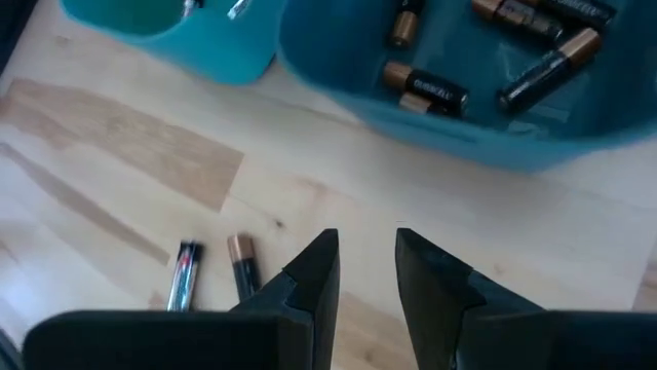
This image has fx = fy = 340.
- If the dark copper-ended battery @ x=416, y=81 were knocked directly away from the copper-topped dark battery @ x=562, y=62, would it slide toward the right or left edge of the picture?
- left
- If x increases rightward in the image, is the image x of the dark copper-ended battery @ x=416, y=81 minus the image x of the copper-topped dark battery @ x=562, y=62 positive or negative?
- negative
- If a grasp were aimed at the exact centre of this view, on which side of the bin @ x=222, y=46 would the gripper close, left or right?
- right
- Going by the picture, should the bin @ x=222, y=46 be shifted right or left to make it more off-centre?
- left
